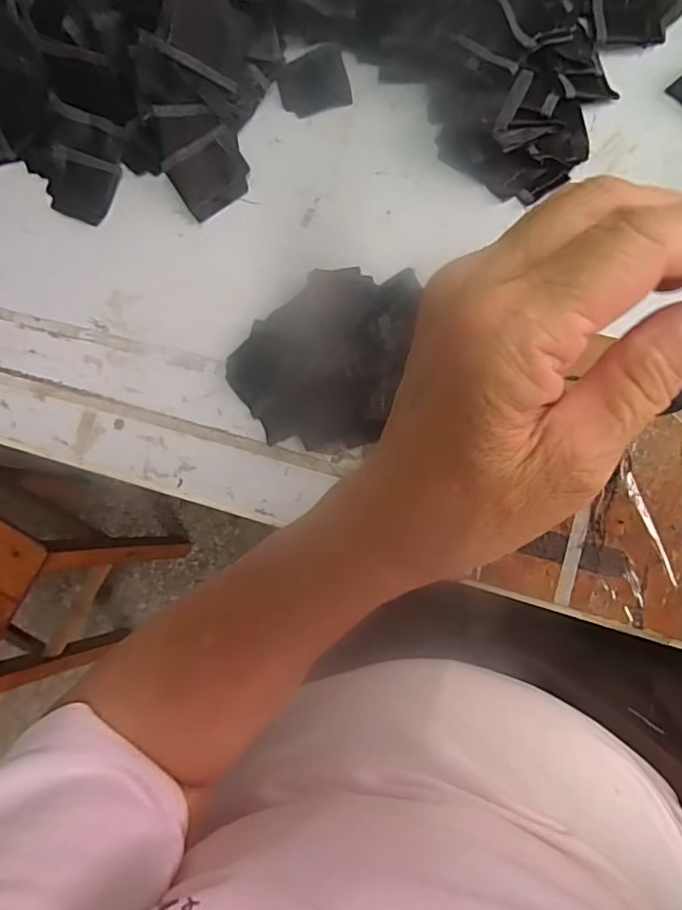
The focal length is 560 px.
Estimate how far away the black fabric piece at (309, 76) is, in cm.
42.7
